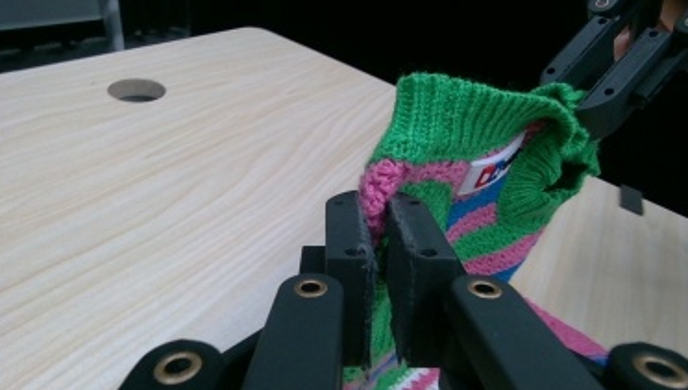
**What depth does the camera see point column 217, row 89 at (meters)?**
0.403

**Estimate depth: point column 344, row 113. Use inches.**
16.4

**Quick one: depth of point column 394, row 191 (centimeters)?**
11.4

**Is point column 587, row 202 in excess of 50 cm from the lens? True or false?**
False.

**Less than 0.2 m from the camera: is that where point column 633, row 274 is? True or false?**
False.

